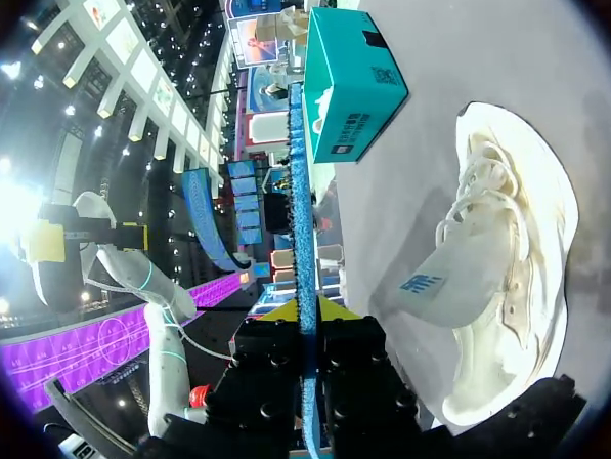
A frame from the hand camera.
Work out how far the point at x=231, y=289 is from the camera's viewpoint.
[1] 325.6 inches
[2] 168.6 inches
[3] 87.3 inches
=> 1
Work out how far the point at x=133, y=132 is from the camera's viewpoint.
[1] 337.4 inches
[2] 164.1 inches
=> 2
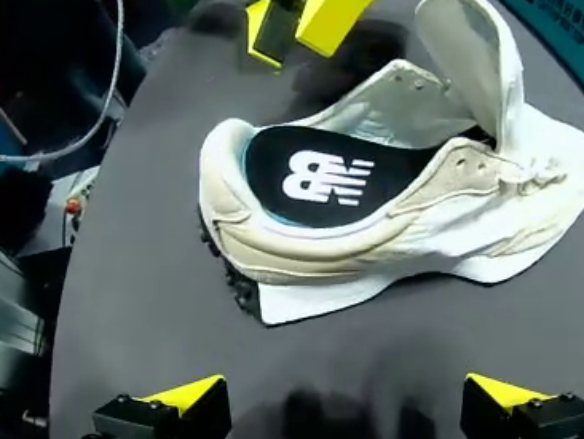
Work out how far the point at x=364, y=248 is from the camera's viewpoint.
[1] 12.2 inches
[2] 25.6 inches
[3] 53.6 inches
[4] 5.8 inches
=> 4
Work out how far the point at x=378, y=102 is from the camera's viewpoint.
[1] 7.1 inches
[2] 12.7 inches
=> 1
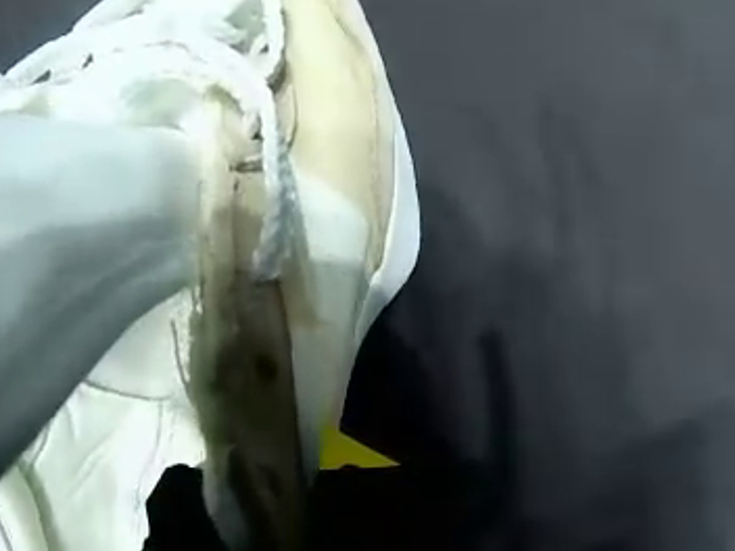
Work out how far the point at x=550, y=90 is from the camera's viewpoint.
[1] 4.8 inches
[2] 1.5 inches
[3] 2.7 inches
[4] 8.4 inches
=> 4
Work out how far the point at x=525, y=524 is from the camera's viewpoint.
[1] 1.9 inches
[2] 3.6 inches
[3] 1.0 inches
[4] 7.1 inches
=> 4
